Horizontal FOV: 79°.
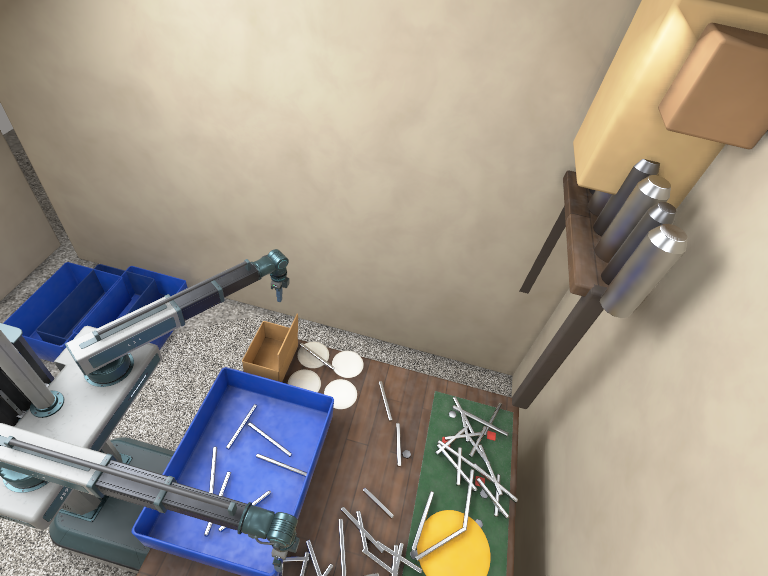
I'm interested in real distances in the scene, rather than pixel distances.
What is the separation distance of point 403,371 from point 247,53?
147.8 centimetres

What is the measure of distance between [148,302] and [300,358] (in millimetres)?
1381

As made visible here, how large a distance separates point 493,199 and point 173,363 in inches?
80.53

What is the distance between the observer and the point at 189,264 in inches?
115.15

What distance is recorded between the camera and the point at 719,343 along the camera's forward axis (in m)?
1.15

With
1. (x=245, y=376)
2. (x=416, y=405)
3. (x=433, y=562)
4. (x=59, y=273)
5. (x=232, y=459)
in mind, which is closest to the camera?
(x=433, y=562)

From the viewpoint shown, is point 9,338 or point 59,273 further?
point 59,273

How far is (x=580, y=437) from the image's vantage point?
1777 mm

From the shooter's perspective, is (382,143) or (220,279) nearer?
(220,279)

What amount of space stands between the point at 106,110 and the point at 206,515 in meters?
1.98

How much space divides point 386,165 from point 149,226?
1.57 metres

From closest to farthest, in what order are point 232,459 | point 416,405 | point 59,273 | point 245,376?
point 232,459 < point 245,376 < point 416,405 < point 59,273

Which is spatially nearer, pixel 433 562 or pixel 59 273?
pixel 433 562

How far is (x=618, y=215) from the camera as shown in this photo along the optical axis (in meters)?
1.45

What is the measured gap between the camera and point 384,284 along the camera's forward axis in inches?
104.11

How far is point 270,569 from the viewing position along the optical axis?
149.6 centimetres

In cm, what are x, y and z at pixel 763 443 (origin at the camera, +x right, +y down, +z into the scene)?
(77.4, 31.7, 94.3)

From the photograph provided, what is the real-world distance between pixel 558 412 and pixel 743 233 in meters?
1.14

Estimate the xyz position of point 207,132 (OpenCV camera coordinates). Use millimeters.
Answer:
(-831, -732, 2176)

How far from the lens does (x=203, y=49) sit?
1889 mm

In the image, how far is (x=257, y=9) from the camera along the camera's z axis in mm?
1729

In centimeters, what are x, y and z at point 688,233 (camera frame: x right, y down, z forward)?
(93.0, -16.6, 141.1)

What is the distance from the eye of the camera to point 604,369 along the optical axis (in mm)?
1727
